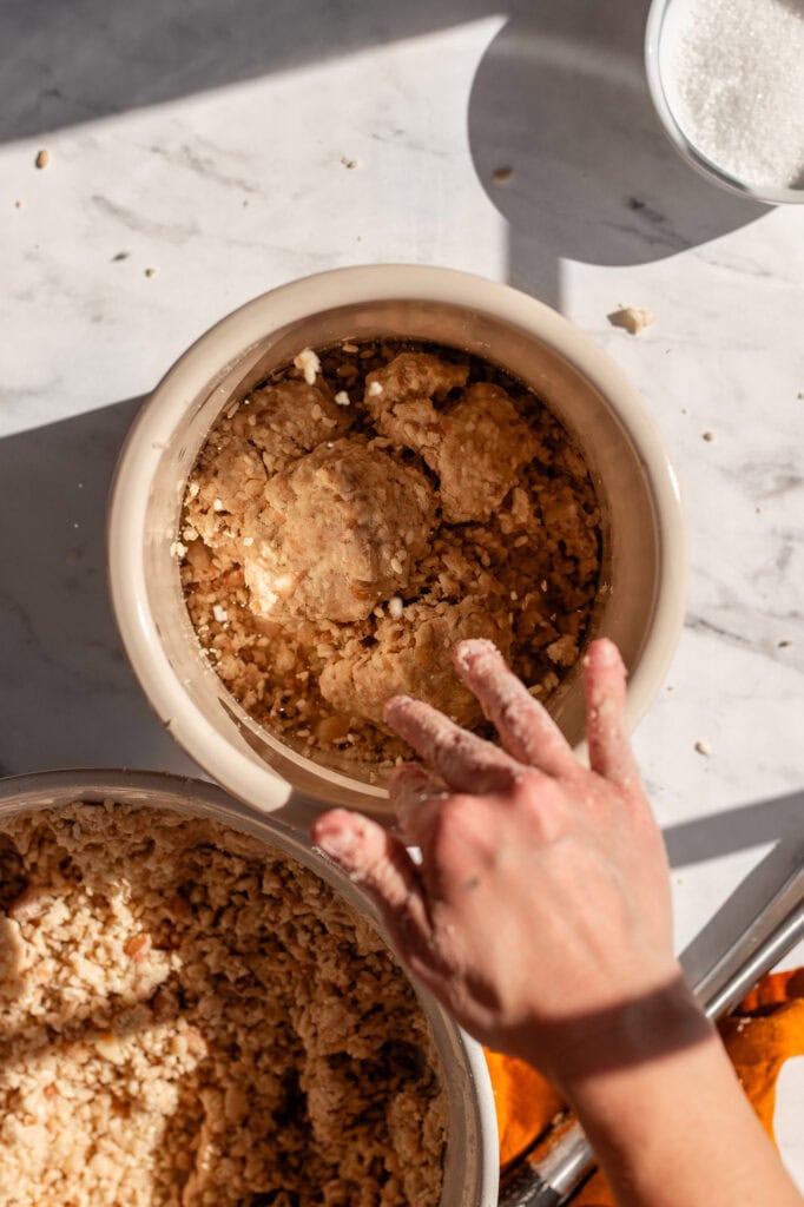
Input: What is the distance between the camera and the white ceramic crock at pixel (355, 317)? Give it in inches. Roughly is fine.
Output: 29 inches
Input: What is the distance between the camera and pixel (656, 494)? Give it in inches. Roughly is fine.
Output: 28 inches
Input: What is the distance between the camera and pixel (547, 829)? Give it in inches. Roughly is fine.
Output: 25 inches
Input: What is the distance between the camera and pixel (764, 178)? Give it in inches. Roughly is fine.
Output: 32 inches
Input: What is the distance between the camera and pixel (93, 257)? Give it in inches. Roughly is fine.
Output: 33 inches
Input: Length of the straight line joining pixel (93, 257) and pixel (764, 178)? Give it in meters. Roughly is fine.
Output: 0.30 meters
